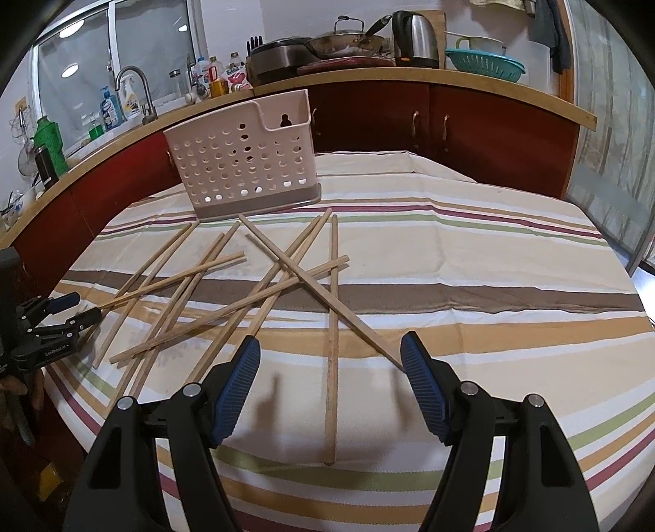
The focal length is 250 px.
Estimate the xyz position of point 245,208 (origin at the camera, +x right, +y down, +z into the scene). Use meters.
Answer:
(-0.110, -0.090, 0.313)

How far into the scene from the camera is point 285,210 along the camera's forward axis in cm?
31.4

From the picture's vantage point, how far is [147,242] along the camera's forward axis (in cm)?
31.6

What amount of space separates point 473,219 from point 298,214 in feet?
0.697

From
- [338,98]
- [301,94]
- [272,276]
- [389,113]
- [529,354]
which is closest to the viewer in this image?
[529,354]

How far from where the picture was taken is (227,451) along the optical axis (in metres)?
0.119

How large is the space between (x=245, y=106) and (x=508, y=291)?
0.320 m

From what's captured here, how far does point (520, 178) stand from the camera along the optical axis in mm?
440

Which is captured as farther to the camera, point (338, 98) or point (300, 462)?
point (338, 98)

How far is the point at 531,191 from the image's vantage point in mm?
435

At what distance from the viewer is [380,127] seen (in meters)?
0.605

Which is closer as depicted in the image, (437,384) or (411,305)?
(437,384)

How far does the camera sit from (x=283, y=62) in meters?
0.774

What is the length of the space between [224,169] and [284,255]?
14.5 cm

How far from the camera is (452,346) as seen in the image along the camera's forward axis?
154mm

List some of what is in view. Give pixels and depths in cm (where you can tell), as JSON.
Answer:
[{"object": "wooden counter", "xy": [450, 78], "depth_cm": 38.6}, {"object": "straight chopstick", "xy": [333, 327], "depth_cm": 18.0}, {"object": "kettle", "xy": [414, 41]}, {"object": "sink tap", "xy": [147, 94]}, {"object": "teal colander", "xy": [483, 61]}]

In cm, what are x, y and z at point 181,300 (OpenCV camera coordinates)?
(-14.4, 2.4, 21.6)

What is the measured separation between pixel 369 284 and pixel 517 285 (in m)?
0.139
